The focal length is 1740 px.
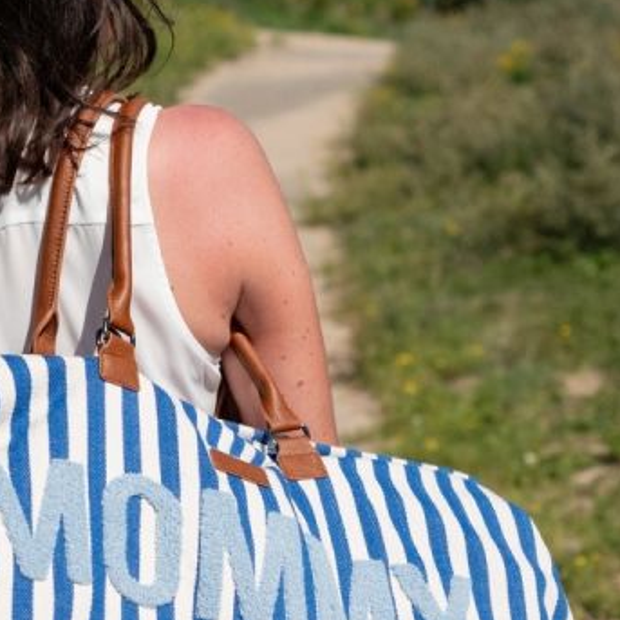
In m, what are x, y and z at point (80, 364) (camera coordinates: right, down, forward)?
(-0.16, 0.04, 1.21)

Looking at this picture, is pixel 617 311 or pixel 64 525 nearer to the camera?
pixel 64 525

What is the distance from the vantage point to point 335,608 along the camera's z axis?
122 cm

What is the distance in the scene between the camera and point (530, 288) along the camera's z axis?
8.85 metres

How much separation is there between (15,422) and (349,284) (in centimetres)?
820

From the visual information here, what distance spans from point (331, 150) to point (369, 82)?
15.8ft

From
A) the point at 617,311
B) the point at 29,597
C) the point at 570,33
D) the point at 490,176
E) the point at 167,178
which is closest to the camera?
the point at 29,597

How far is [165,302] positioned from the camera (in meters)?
1.35

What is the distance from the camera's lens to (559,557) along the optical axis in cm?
546

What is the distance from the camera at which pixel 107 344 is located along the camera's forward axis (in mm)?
1255

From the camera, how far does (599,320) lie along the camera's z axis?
7933 millimetres

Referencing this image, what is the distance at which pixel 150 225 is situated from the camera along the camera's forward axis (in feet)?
4.43

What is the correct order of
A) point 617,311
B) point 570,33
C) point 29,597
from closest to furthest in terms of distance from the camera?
point 29,597 < point 617,311 < point 570,33

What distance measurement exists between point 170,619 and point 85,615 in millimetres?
60

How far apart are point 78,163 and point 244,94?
15820 millimetres

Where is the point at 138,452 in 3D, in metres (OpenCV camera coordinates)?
(-0.12, 0.10, 1.19)

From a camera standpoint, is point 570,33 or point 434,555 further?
point 570,33

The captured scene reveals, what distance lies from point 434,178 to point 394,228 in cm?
128

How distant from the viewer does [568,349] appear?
7699mm

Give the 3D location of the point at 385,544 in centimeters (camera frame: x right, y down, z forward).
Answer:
(6, 17, 128)

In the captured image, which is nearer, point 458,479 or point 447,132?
point 458,479

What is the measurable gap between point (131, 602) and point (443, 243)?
8707 mm

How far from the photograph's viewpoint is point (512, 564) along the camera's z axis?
52.5 inches
